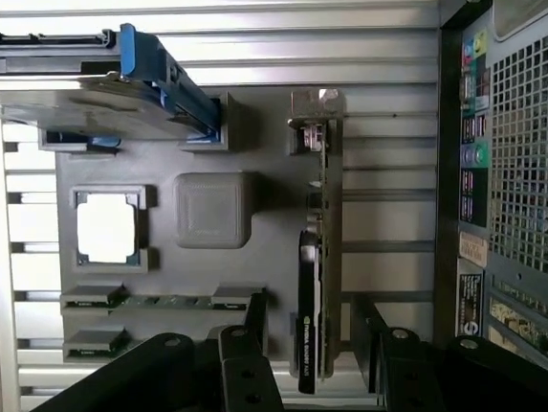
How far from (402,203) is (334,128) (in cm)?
8.7

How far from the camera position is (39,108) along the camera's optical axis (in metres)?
0.171

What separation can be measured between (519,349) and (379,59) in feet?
0.686

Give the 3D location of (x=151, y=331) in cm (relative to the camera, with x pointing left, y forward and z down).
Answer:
(9.4, 29.2, 9.7)

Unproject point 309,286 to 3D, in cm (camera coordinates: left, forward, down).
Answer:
(-2.0, 21.0, 4.4)

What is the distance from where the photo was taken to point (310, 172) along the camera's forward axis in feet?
0.919

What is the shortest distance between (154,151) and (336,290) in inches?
6.78

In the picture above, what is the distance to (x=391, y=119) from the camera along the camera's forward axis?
27.9 cm

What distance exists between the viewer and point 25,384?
31.1 centimetres

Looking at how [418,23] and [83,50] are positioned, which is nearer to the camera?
[83,50]

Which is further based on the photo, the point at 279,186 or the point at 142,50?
the point at 279,186

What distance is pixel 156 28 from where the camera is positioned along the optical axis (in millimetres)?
282

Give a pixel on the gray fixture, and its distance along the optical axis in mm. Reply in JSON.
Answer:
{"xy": [214, 158], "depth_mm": 282}

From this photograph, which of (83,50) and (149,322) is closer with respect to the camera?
(83,50)

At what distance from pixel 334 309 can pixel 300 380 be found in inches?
2.80

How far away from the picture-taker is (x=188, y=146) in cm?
24.5

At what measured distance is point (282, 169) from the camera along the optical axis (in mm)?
281

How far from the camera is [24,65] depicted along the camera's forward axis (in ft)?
0.428
